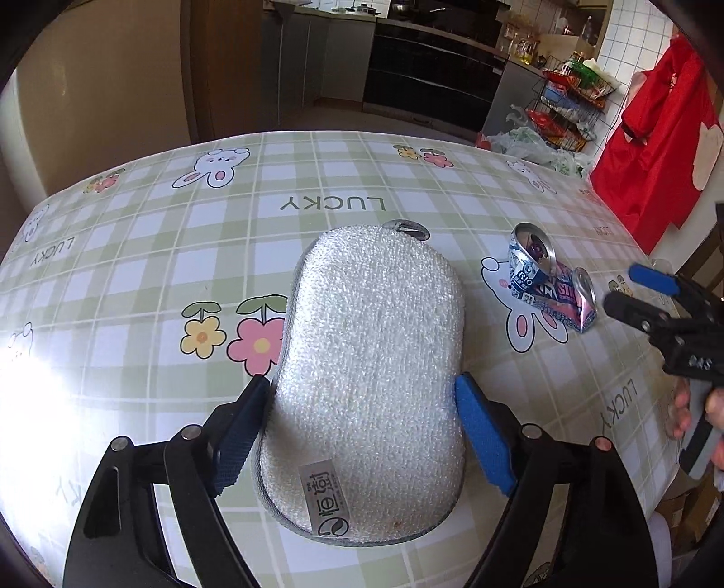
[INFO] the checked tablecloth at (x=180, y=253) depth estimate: 18.6cm
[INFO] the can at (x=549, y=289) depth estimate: 20.8cm
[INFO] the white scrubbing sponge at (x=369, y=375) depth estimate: 10.8cm
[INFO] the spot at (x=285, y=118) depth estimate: 132.0cm
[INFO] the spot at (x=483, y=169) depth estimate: 34.4cm
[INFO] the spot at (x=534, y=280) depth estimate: 19.7cm
